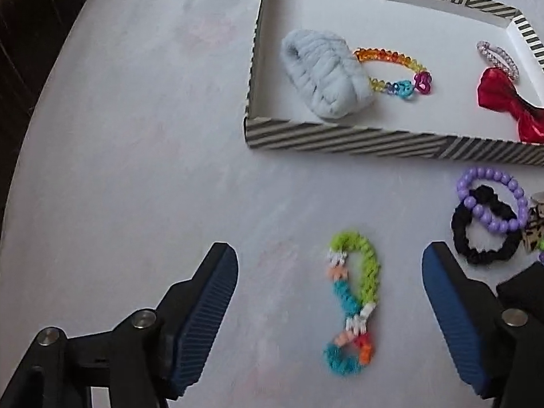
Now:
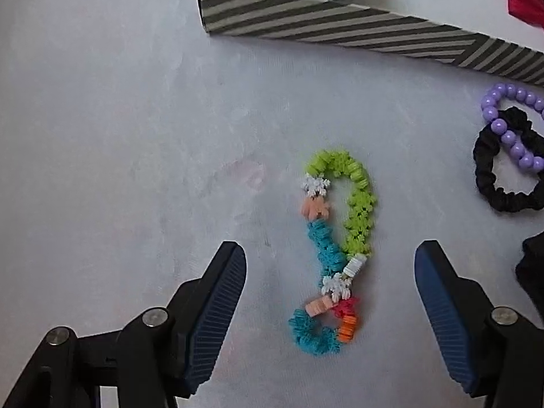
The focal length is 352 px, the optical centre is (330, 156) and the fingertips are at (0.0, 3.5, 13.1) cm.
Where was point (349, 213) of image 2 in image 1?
[362, 274]
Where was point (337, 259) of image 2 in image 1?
[355, 306]
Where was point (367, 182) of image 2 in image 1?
[373, 252]
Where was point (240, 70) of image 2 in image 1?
[276, 176]
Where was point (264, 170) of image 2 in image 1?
[299, 248]
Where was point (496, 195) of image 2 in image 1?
[471, 253]
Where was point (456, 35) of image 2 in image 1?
[432, 139]
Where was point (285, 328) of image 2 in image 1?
[321, 359]
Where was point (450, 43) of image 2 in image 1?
[429, 144]
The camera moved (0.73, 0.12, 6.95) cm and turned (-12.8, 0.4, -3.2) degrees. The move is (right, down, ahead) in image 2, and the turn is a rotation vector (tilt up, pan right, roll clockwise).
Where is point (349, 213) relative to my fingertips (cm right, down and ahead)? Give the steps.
Same point in image 1: (362, 274)
Lens distortion: too large to triangulate
Estimated depth ≈ 16.5 cm
Right of the camera = (x - centre x) · depth / focal length = (349 - 330) · 16.5 / 352 = 0.9 cm
Down from the camera = (y - centre y) · depth / focal length = (213 - 156) · 16.5 / 352 = 2.7 cm
Offset = (right, down, depth) - fingertips = (0.9, 2.7, 16.5) - (0.0, 3.5, 13.1) = (0.9, -0.8, 3.4) cm
Between the fingers? no
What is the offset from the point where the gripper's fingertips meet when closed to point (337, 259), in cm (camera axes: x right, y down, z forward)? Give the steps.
Same point in image 1: (355, 306)
Lens distortion: too large to triangulate
Estimated depth ≈ 14.9 cm
Right of the camera = (x - centre x) · depth / focal length = (337 - 330) · 14.9 / 352 = 0.3 cm
Down from the camera = (y - centre y) · depth / focal length = (259 - 156) · 14.9 / 352 = 4.4 cm
Offset = (right, down, depth) - fingertips = (0.3, 4.4, 14.9) - (0.0, 3.5, 13.1) = (0.3, 0.9, 1.8) cm
Between the fingers? no
